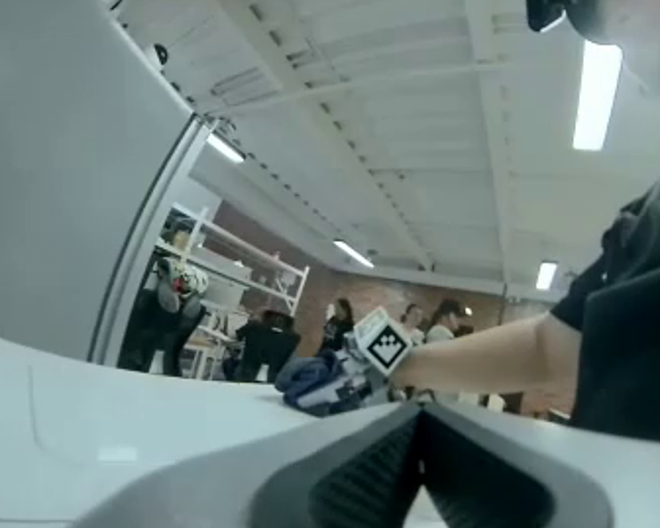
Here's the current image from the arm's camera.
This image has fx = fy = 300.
1. Could you estimate how far the point at (281,67) is from the camera? Roughly is fine.
The distance from the camera to the point at (281,67) is 2.2 m.
2. Which has more distance from the camera: the point at (572,156) or the point at (215,103)?
Of the point at (215,103) and the point at (572,156), the camera is farther from the point at (215,103).
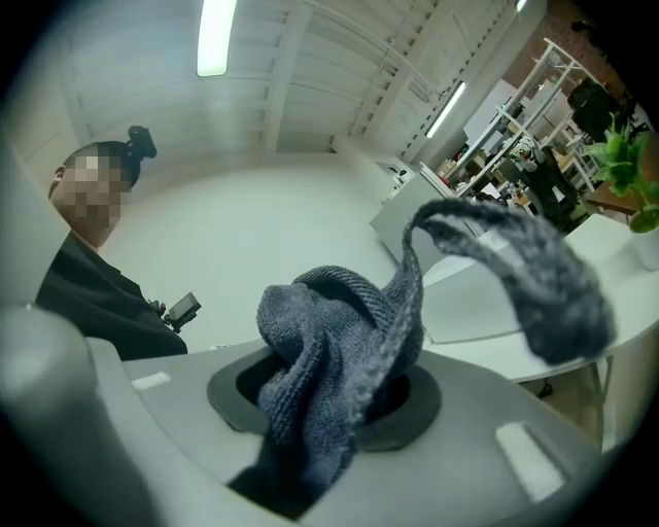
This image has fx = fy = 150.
3. Could you estimate how far the point at (271,230) is from the camera? Roughly is fine.
The distance from the camera to the point at (271,230) is 1.0 m.
4. Which has more distance from the camera: the point at (280,181) or the point at (444,324)?
Of the point at (444,324) and the point at (280,181), the camera is farther from the point at (280,181).
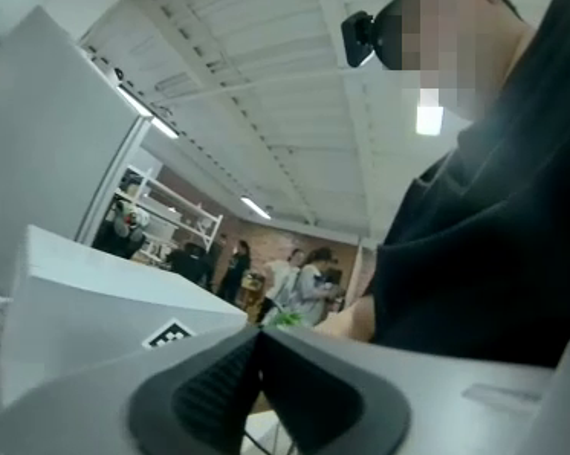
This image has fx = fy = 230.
5. Could you estimate how far the point at (292,237) is from the camera? Roughly is fine.
The distance from the camera to the point at (292,237) is 4.5 m.
6. Which has more distance from the camera: the point at (234,150) or the point at (228,199)?
Of the point at (228,199) and the point at (234,150), the camera is farther from the point at (228,199).
